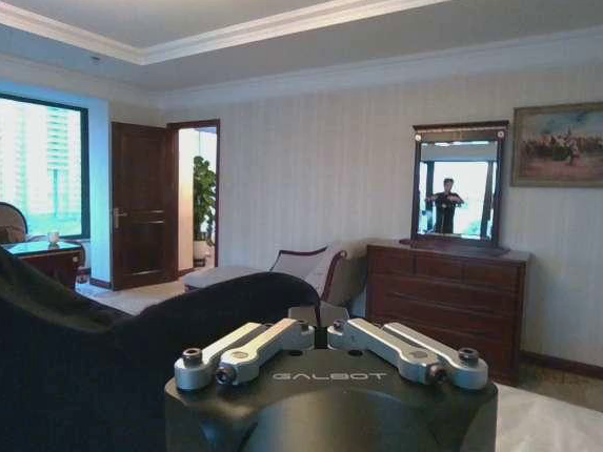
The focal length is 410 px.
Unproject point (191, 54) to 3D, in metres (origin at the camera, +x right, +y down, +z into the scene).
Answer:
(-0.976, -1.523, 3.592)

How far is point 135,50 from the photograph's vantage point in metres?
3.844

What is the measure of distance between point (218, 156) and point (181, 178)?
3.099 feet

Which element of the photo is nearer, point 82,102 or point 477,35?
point 477,35

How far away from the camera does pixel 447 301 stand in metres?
3.072

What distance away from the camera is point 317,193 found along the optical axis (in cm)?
416.4

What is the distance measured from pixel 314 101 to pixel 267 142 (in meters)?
0.692

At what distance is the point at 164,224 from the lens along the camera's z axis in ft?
17.423

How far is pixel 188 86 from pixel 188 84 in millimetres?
137

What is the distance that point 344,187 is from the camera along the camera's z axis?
399.7cm

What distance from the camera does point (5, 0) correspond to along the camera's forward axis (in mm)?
2806

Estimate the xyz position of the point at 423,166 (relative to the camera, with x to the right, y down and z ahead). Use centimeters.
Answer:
(104.6, -51.1, 354.1)

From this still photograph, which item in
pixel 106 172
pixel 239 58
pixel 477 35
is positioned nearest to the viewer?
pixel 477 35

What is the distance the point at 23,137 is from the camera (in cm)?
443.8

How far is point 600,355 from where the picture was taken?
299.9cm

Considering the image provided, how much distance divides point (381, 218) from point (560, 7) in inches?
79.09

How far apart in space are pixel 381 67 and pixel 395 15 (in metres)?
1.028

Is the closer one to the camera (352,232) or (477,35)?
(477,35)

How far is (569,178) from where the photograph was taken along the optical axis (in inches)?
118.54

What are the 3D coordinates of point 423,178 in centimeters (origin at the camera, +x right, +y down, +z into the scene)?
(104.8, -41.3, 355.1)

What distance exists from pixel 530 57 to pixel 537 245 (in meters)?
1.427

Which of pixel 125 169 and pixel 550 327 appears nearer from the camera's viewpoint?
pixel 550 327

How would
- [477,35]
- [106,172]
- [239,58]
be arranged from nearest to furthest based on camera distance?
[477,35] → [239,58] → [106,172]
